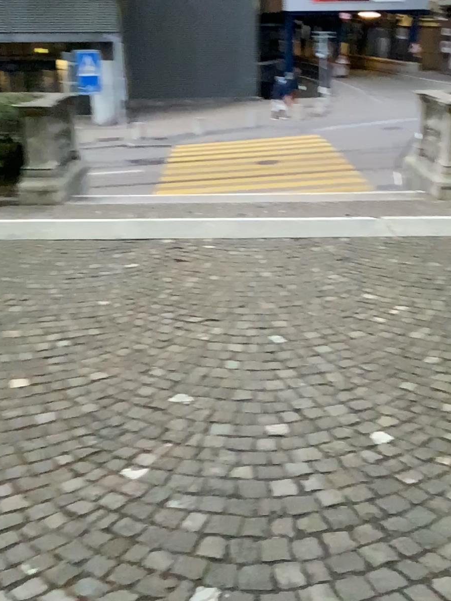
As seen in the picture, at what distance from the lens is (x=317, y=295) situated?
15.7ft

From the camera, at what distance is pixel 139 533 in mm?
2551

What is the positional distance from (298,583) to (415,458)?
840 millimetres

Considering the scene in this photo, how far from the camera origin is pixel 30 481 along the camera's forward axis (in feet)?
9.42

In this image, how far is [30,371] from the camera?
380cm

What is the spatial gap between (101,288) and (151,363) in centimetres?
125

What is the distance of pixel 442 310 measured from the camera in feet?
14.8

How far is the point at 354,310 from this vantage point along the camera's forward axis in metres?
4.54

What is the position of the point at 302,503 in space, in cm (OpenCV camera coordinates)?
(26, 67, 270)

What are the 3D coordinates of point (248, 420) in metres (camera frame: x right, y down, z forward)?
(0.10, 0.48, 3.28)

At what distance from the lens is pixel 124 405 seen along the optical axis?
3429 mm

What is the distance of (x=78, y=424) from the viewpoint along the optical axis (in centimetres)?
327

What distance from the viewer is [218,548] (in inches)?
97.4

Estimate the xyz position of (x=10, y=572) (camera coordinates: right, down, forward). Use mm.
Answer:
(-619, 782, 2392)
